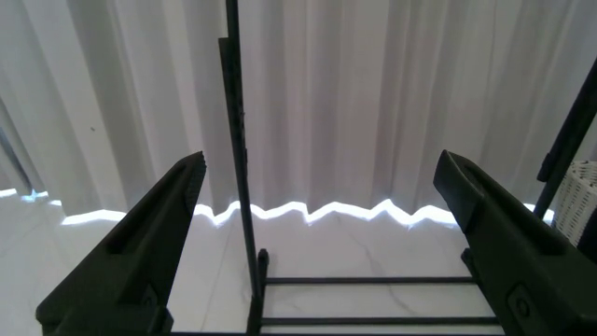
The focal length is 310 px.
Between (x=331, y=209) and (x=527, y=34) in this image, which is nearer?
(x=527, y=34)

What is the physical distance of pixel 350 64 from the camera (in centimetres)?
95.6

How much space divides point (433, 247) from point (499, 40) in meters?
0.710

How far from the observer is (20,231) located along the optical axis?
1.150 meters

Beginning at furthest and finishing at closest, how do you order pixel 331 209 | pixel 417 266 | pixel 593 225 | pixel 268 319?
pixel 331 209
pixel 417 266
pixel 268 319
pixel 593 225

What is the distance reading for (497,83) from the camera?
0.963 meters

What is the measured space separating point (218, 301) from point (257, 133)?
55.9 centimetres

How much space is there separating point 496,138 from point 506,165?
0.519 ft

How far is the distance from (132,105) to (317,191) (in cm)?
71.2

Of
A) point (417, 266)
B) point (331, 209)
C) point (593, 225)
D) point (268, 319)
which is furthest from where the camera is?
point (331, 209)

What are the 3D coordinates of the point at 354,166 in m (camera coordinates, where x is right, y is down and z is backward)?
(0.212, -0.009, -1.109)

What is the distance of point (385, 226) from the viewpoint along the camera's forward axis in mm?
1179

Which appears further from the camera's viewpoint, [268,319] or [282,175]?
[282,175]

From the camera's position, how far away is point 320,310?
890mm

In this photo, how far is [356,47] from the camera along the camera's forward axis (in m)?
0.930

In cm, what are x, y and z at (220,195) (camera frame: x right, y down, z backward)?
(-29.0, 10.2, -116.9)

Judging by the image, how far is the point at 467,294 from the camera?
92.5 centimetres

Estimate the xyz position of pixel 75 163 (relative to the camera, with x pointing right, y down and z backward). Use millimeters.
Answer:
(-783, -18, -1065)

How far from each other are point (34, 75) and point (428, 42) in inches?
48.43

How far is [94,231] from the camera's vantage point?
1144 millimetres

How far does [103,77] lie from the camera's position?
3.130ft

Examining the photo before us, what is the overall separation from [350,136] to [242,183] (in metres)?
0.535

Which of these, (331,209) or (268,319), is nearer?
(268,319)
